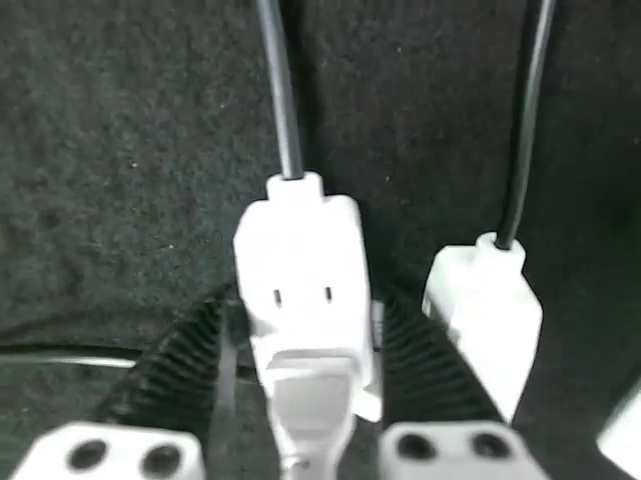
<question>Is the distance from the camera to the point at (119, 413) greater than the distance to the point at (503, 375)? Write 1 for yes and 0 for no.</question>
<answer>0</answer>
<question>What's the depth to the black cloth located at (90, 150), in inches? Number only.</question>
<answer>4</answer>
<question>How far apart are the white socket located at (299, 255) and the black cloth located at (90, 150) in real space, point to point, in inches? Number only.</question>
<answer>2</answer>
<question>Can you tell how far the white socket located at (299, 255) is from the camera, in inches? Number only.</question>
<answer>4</answer>
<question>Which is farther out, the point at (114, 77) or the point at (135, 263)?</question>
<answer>point at (135, 263)</answer>
